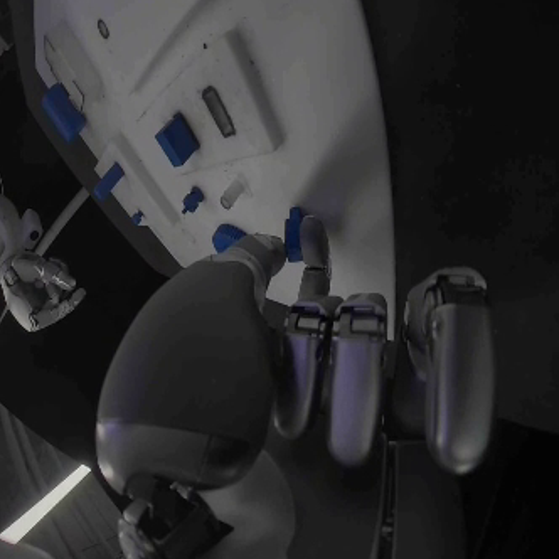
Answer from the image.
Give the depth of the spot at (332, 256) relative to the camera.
That's 162 mm.
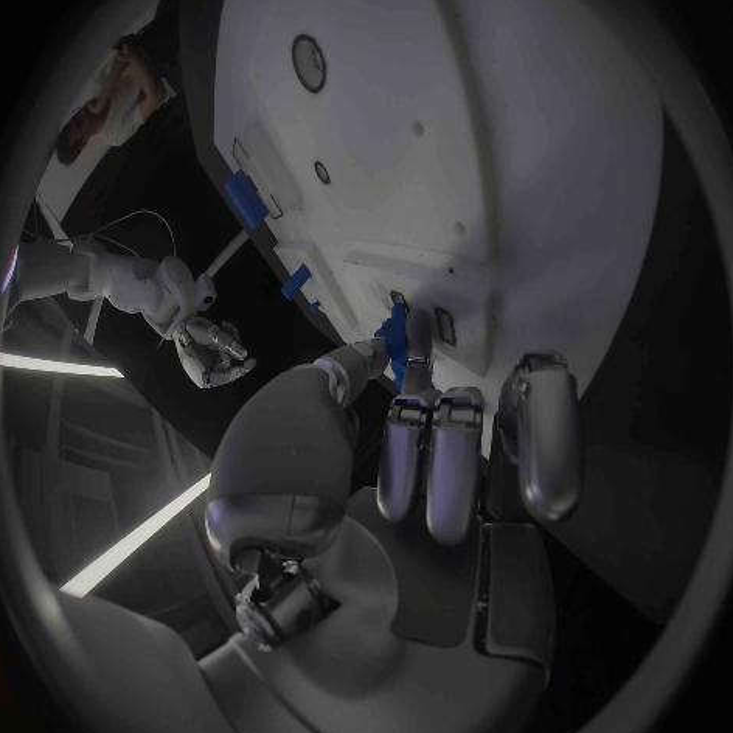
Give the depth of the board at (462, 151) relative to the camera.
That's 45 mm.
